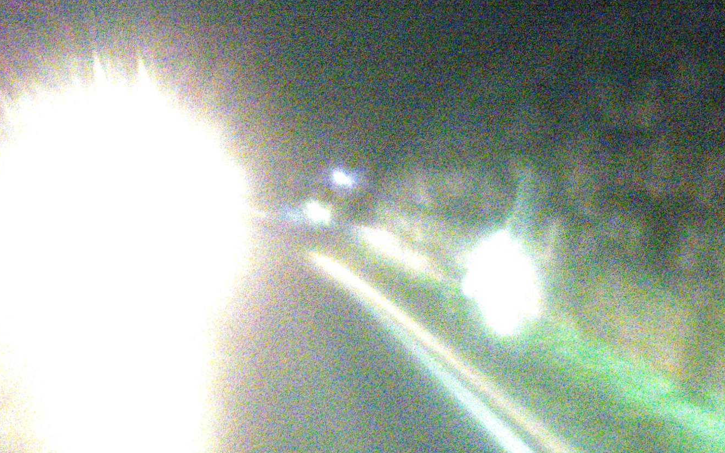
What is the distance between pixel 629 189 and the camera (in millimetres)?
16073

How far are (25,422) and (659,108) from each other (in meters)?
5.92

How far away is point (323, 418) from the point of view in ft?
42.3

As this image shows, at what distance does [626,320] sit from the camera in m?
15.1

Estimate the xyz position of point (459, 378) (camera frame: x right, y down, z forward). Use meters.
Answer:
(0.82, 1.27, 15.85)

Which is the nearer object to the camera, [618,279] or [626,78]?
[618,279]

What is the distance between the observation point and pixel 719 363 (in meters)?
11.4

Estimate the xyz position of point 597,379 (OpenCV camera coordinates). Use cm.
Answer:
(170, 110, 1361)

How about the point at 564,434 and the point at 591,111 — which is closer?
the point at 564,434

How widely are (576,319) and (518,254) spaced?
2.67 feet

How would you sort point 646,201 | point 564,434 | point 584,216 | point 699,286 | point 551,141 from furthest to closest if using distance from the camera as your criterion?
point 551,141 → point 584,216 → point 646,201 → point 699,286 → point 564,434

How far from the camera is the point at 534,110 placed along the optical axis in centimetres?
2217

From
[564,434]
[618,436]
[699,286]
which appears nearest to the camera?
[618,436]

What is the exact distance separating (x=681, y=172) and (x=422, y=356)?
4.81 meters

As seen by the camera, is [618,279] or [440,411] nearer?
[440,411]

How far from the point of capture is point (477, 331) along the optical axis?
61.8 ft

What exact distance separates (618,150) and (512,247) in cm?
166

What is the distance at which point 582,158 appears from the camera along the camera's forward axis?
18.6 metres

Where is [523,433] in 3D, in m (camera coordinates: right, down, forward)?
(1.00, 1.28, 11.73)

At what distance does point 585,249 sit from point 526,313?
0.81 meters

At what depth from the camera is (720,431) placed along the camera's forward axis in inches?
410

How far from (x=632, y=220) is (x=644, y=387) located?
9.12ft

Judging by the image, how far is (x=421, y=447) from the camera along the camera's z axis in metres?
11.5
